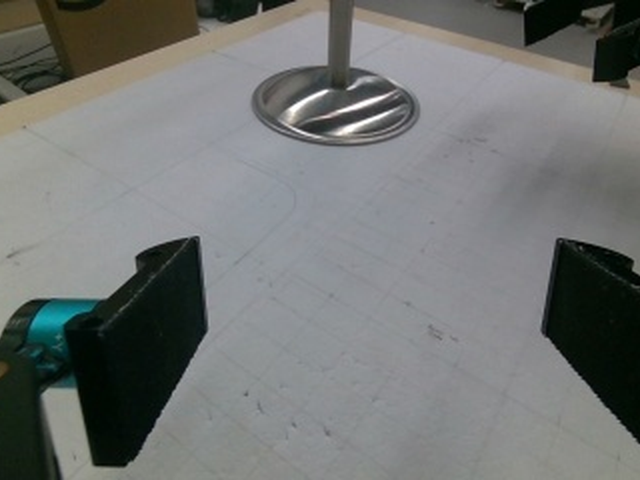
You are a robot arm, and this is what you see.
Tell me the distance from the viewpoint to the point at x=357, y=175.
312 millimetres

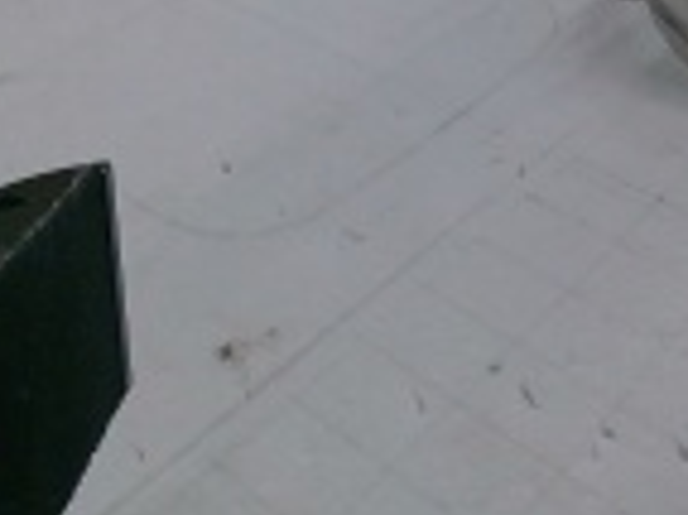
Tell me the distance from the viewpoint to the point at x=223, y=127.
266 millimetres

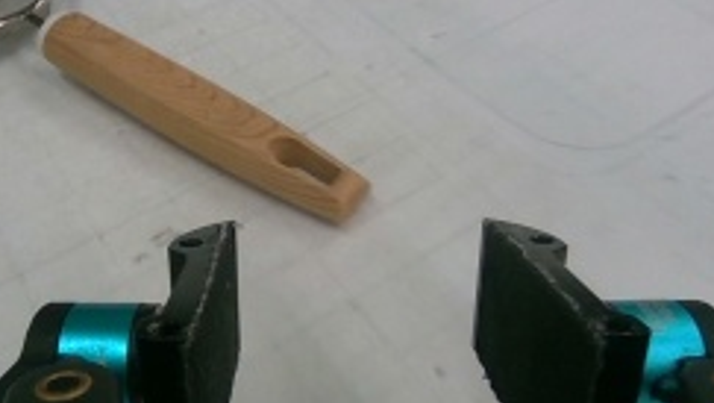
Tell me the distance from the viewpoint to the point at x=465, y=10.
254 millimetres

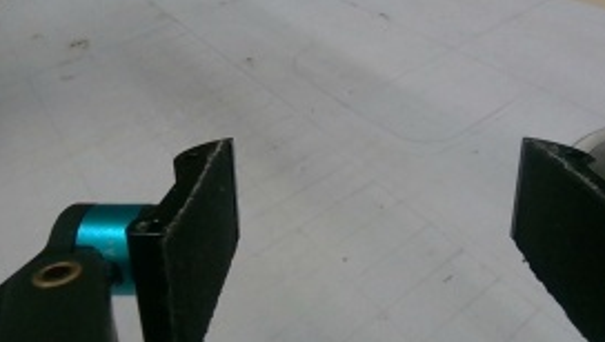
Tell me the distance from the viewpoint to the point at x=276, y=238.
229 millimetres

